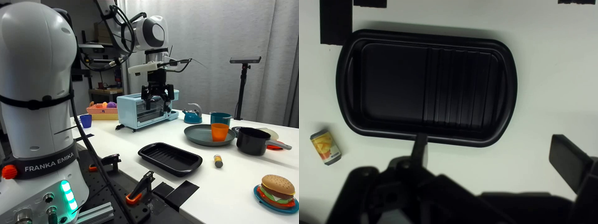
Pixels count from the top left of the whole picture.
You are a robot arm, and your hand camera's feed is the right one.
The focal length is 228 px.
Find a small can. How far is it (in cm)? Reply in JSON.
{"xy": [326, 147], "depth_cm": 35.3}
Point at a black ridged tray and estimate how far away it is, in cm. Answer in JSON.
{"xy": [427, 86], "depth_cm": 33.8}
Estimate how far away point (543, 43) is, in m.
0.32
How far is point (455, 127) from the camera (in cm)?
34.6
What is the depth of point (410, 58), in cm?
33.1
